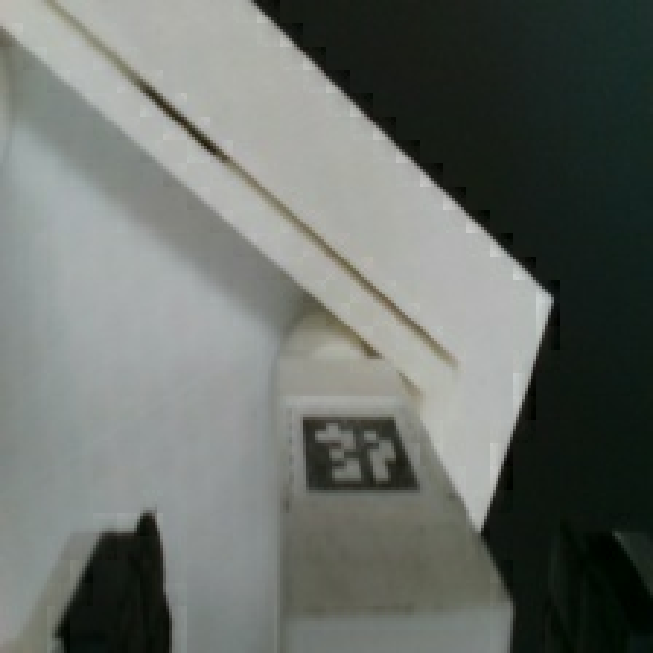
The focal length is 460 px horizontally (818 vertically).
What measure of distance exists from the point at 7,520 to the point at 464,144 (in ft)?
0.517

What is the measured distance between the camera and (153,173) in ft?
0.445

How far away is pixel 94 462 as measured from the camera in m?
0.144

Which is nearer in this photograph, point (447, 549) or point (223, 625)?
point (447, 549)

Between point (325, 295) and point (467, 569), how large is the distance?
0.203 ft

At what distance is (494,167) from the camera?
0.482 feet

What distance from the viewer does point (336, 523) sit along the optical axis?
0.079 meters

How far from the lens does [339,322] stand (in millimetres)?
133

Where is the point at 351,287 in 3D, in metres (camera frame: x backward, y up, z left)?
(-0.123, 0.005, -0.005)

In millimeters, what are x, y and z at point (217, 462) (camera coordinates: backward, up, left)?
(-149, -26, 37)

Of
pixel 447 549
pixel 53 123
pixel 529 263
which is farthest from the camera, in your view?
pixel 529 263

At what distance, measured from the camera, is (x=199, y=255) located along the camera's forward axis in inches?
5.51

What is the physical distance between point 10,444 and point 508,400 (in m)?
0.149

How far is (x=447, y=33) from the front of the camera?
14.1 cm

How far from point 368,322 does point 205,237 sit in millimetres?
52

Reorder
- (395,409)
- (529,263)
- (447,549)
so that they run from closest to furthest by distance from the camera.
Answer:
(447,549)
(395,409)
(529,263)

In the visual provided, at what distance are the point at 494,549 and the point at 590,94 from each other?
0.091 m

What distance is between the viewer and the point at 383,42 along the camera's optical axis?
139mm

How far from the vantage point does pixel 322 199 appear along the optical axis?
0.120 metres

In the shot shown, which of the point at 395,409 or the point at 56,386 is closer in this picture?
the point at 395,409

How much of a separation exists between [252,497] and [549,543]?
0.105 meters

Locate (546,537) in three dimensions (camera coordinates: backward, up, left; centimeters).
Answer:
(-16.5, -4.3, -7.7)

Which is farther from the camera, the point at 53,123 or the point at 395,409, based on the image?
the point at 53,123
